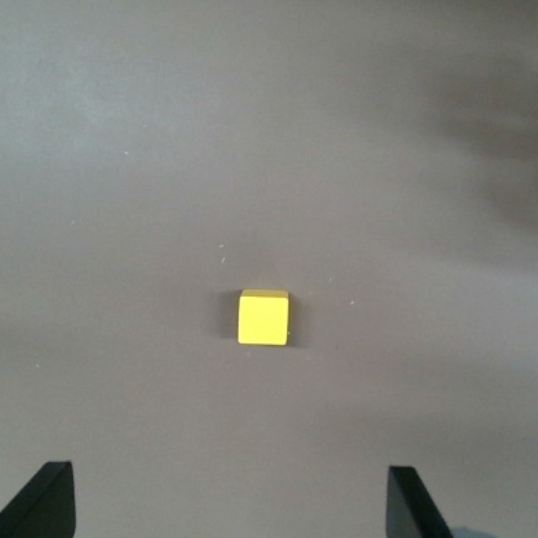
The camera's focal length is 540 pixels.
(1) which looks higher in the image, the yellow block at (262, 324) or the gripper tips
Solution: The yellow block at (262, 324) is higher in the image.
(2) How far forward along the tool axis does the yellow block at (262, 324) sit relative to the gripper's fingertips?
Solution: That'd be 37 cm.
